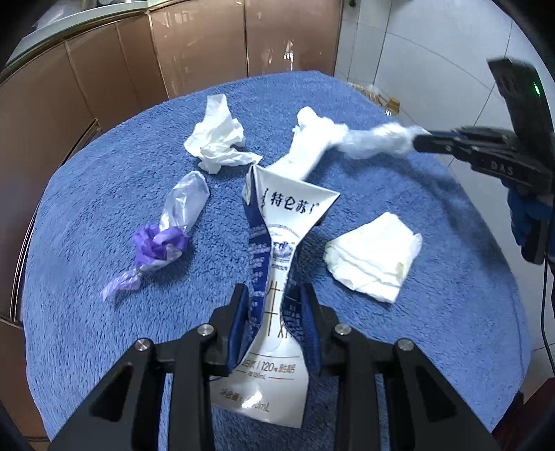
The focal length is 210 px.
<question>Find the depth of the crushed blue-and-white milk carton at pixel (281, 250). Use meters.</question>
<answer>Roughly 0.116 m from the viewpoint.</answer>
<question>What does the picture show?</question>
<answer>Black robot grippers reach over a speckled blue surface scattered with crumpled white pieces, a clear and purple wrapper, and a flattened blue and white carton.</answer>
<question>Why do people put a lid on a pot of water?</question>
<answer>To make it boil faster</answer>
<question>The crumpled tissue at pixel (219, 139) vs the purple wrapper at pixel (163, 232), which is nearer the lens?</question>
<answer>Looks like the purple wrapper.</answer>
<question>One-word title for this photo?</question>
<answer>Cleanup</answer>
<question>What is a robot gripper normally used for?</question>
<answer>It is used to grasp and move objects.</answer>
